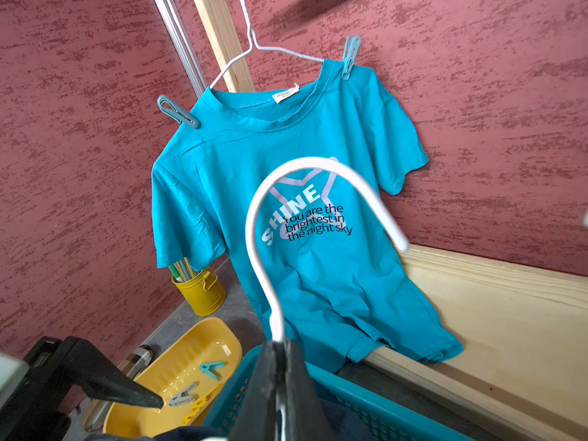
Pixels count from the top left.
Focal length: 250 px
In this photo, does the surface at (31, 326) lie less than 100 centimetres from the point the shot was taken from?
Yes.
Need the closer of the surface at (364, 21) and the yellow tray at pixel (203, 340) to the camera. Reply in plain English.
When the surface at (364, 21) and the yellow tray at pixel (203, 340) are compared by distance to the camera, the closer is the surface at (364, 21).
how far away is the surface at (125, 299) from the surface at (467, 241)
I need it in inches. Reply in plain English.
Measured in 3D, the distance from the surface at (467, 241) to the surface at (125, 299) is 32.6 inches.
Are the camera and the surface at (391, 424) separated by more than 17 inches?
No.
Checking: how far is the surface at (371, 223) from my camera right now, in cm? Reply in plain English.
Looking through the camera, the surface at (371, 223) is about 49.8 centimetres away.
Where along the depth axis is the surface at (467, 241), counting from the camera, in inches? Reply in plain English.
The surface at (467, 241) appears at a camera distance of 21.1 inches.
